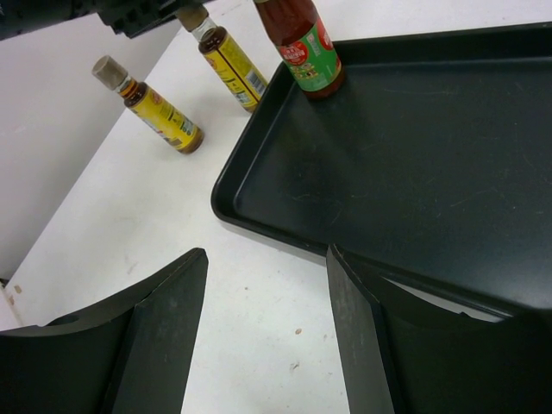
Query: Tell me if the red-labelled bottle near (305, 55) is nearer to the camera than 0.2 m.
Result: no
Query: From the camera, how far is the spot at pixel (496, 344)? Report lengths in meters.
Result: Around 0.040 m.
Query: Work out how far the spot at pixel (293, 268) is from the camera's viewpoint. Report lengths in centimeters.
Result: 31.6 cm.
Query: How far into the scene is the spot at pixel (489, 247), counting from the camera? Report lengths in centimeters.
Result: 24.2 cm from the camera.
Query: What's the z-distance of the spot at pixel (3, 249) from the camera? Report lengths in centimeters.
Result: Maybe 61.5 cm.
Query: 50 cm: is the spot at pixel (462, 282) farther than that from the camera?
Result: no
